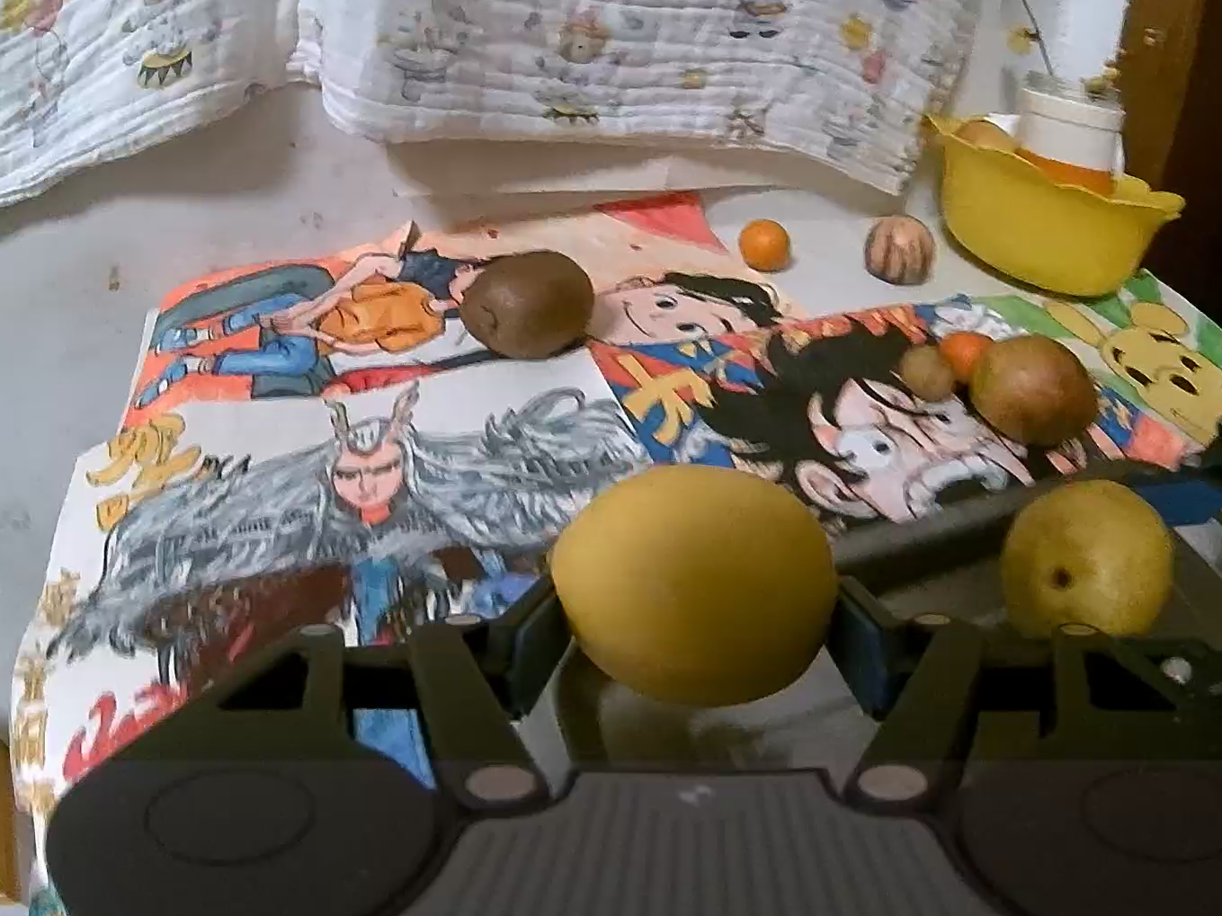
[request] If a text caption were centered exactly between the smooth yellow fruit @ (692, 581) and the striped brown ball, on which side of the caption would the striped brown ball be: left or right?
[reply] right
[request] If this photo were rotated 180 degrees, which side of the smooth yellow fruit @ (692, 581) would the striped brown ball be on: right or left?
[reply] left
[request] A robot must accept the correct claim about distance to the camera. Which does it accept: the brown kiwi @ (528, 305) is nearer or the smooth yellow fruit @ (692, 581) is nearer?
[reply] the smooth yellow fruit is nearer
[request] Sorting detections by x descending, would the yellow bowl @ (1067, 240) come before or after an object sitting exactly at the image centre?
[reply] before
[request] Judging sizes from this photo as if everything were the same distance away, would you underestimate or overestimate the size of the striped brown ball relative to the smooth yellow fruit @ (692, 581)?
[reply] underestimate
